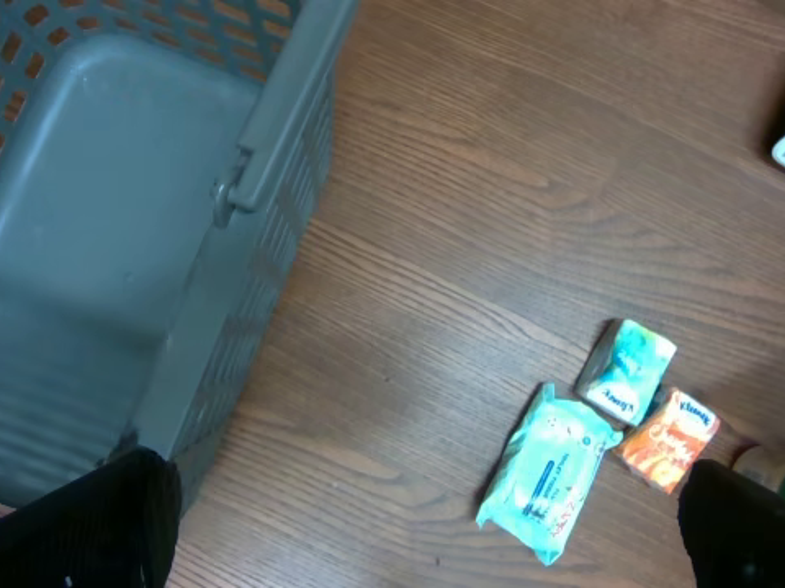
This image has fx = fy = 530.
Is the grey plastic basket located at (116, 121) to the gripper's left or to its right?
left

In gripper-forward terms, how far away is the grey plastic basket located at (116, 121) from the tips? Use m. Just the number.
0.371

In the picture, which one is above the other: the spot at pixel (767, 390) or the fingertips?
the spot at pixel (767, 390)

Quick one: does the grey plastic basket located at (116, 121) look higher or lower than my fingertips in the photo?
higher

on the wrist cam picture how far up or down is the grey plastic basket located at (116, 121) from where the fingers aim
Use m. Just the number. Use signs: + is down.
-0.012

